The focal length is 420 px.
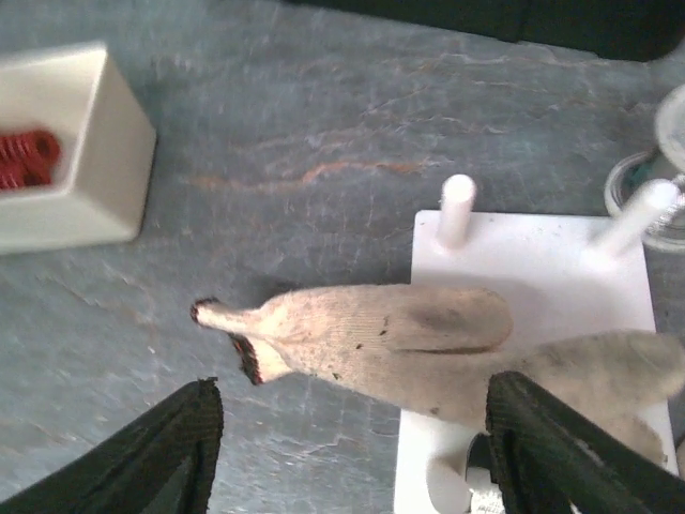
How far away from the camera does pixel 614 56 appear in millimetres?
275

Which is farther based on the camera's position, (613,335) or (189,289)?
(189,289)

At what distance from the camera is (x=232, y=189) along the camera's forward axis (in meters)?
0.29

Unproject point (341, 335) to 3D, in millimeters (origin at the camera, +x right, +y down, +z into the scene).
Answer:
(1, 33, 170)

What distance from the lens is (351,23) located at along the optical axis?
13.03 inches

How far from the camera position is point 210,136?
1.015ft

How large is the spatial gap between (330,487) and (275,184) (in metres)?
0.18

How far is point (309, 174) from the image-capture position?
281 millimetres

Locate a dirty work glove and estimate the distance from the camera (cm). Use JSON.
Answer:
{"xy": [396, 332], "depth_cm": 16.8}

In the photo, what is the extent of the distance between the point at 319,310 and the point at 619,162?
8.25 inches

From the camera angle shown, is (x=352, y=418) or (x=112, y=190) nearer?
(x=352, y=418)

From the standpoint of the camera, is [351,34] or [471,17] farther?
[351,34]

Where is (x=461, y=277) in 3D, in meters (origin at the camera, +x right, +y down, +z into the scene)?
(0.065, 0.012, 0.223)

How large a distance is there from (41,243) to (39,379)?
90 millimetres

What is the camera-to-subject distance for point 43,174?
29.9 centimetres

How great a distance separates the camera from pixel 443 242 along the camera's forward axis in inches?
8.75

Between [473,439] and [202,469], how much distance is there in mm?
144

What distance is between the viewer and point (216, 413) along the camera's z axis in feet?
0.31

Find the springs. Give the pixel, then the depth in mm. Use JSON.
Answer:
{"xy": [27, 155], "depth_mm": 293}
